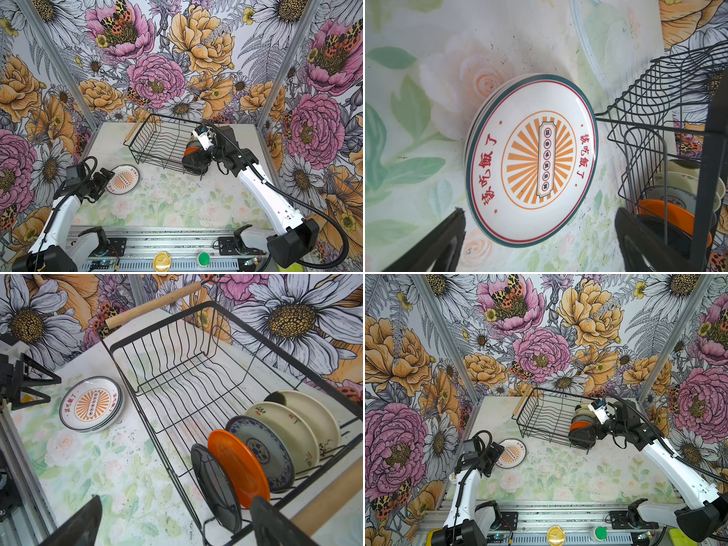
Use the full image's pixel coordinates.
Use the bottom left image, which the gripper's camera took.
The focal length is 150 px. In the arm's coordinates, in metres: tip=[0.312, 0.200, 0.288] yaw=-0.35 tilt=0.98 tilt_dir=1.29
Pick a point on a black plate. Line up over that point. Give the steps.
Black plate: at (215, 490)
Going straight down, the gripper lands at: (188, 507)
Offset right in the picture: about 0.052 m
Offset up in the picture: about 0.023 m
Picture right, in the arm's axes = (cos(yaw), sin(yaw)) = (cos(-0.35), sin(-0.35)) = (0.939, -0.343)
Picture up, in the arm's axes = (-sin(yaw), cos(yaw)) = (0.343, 0.939)
Move = offset right * picture right + offset up * picture up = 0.052 * (0.939, -0.343) + 0.023 * (0.343, 0.939) = (0.057, 0.004) m
New position = tip + move = (0.312, 0.200) + (0.057, 0.004) = (0.369, 0.204) m
Distance to move = sqrt(0.057^2 + 0.004^2) = 0.057 m
Already lined up (within 0.02 m)? 0.057 >= 0.02, so no
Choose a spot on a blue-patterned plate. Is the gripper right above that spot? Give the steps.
Blue-patterned plate: at (262, 455)
Going straight down, the gripper lands at: (188, 507)
Offset right in the picture: about 0.151 m
Offset up in the picture: about 0.080 m
Picture right, in the arm's axes = (cos(yaw), sin(yaw)) = (cos(-0.35), sin(-0.35)) = (0.939, -0.343)
Picture up, in the arm's axes = (-sin(yaw), cos(yaw)) = (0.343, 0.939)
Move = offset right * picture right + offset up * picture up = 0.151 * (0.939, -0.343) + 0.080 * (0.343, 0.939) = (0.169, 0.023) m
New position = tip + move = (0.312, 0.200) + (0.169, 0.023) = (0.481, 0.223) m
Distance to move = sqrt(0.169^2 + 0.023^2) = 0.171 m
Lined up (within 0.02 m)? 0.171 >= 0.02, so no
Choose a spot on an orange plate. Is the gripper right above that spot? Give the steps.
Orange plate: at (239, 469)
Going straight down, the gripper lands at: (188, 507)
Offset right in the picture: about 0.101 m
Offset up in the picture: about 0.057 m
Picture right, in the arm's axes = (cos(yaw), sin(yaw)) = (cos(-0.35), sin(-0.35)) = (0.939, -0.343)
Picture up, in the arm's axes = (-sin(yaw), cos(yaw)) = (0.343, 0.939)
Move = offset right * picture right + offset up * picture up = 0.101 * (0.939, -0.343) + 0.057 * (0.343, 0.939) = (0.114, 0.019) m
New position = tip + move = (0.312, 0.200) + (0.114, 0.019) = (0.426, 0.219) m
Distance to move = sqrt(0.114^2 + 0.019^2) = 0.116 m
Lined up (within 0.02 m)? 0.116 >= 0.02, so no
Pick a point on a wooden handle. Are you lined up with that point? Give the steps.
Wooden handle: at (345, 481)
Going straight down, the gripper lands at: (188, 507)
Offset right in the picture: about 0.175 m
Offset up in the picture: about 0.020 m
Picture right, in the arm's axes = (cos(yaw), sin(yaw)) = (cos(-0.35), sin(-0.35)) = (0.939, -0.343)
Picture up, in the arm's axes = (-sin(yaw), cos(yaw)) = (0.343, 0.939)
Move = offset right * picture right + offset up * picture up = 0.175 * (0.939, -0.343) + 0.020 * (0.343, 0.939) = (0.171, -0.041) m
New position = tip + move = (0.312, 0.200) + (0.171, -0.041) = (0.483, 0.159) m
Distance to move = sqrt(0.171^2 + (-0.041)^2) = 0.176 m
Lined up (within 0.02 m)? 0.176 >= 0.02, so no
